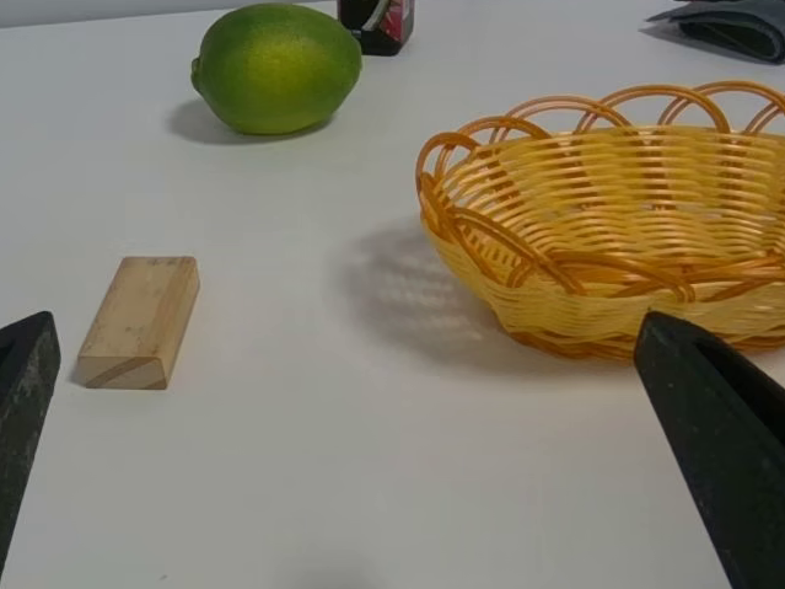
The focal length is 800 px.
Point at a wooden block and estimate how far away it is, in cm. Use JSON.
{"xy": [149, 301], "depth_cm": 28.9}
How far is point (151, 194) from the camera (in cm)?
38.6
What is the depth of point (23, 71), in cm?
53.0
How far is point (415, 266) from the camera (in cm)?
32.3
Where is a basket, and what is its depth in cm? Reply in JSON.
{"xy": [743, 228], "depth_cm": 30.1}
